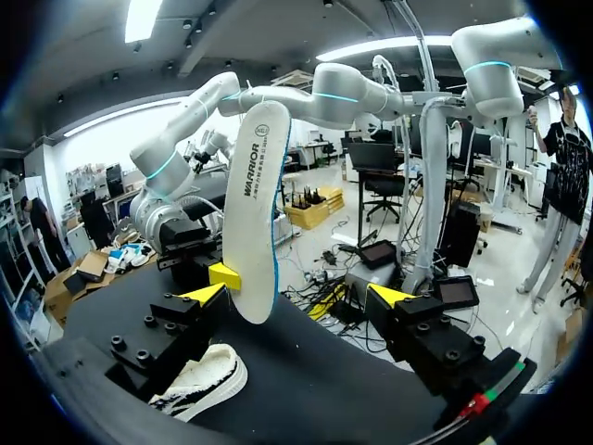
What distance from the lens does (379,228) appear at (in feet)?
6.951

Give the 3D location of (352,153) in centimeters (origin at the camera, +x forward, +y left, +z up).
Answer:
(140.4, -41.2, 49.0)

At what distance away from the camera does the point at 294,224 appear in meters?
2.374

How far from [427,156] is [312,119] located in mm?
492

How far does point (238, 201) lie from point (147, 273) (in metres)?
0.525

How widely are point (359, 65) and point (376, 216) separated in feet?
13.687

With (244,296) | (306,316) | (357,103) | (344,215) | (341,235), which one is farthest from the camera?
(344,215)

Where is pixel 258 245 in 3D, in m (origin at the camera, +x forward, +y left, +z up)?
(0.186, 0.038, -0.027)

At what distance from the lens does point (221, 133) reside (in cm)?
122.6

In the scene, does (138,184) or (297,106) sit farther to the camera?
(138,184)

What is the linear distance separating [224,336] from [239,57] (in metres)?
5.107

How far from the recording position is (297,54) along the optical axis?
3.564m

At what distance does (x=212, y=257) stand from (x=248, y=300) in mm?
85

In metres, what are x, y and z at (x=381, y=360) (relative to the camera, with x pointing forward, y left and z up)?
(0.215, -0.123, -0.213)

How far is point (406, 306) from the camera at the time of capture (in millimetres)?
69

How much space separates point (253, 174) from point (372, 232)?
208.9cm

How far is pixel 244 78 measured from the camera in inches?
155.51

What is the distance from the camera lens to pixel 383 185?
2107 millimetres

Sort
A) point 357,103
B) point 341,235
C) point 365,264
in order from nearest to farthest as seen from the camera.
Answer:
point 357,103 → point 365,264 → point 341,235

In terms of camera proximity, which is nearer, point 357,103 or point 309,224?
point 357,103

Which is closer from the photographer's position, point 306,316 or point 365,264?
point 306,316

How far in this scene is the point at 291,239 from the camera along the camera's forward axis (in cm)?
213.3

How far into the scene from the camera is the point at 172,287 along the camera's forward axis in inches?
15.98
